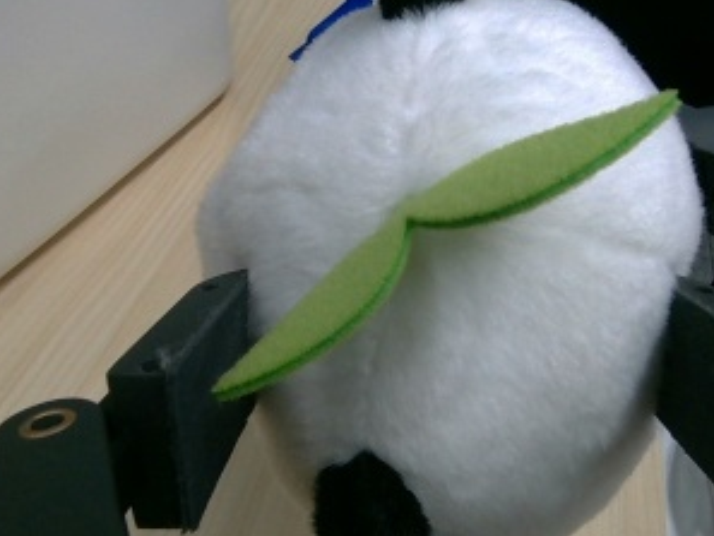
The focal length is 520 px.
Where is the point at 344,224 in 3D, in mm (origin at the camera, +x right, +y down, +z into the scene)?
(-2, -7, 81)

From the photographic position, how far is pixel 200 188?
1.098 feet

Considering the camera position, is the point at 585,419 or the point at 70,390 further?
the point at 70,390

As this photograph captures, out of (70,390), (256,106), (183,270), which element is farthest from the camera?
(256,106)

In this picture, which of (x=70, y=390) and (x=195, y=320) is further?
(x=70, y=390)

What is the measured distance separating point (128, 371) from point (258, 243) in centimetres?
3.1

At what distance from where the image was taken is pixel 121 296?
28.8 cm

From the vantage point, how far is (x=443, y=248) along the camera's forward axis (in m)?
0.076

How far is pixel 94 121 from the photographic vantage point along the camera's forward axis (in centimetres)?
28.3

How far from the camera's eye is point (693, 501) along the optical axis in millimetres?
300

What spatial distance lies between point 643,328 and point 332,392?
0.165ft

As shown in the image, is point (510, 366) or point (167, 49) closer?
point (510, 366)

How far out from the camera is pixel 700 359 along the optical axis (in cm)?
7.5

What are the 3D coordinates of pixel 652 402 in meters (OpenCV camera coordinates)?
(0.050, 0.023, 0.084)

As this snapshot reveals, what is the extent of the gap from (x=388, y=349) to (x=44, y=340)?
249 millimetres

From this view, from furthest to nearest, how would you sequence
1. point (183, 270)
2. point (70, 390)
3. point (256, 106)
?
point (256, 106) > point (183, 270) > point (70, 390)

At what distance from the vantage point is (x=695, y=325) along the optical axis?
0.249ft

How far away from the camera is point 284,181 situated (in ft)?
0.289

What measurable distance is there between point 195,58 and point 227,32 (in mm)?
35

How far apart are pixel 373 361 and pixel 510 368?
21 mm

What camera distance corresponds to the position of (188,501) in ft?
0.236

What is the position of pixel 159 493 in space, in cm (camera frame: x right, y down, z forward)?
(-2.6, 3.0, 7.1)

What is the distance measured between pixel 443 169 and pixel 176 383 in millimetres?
47
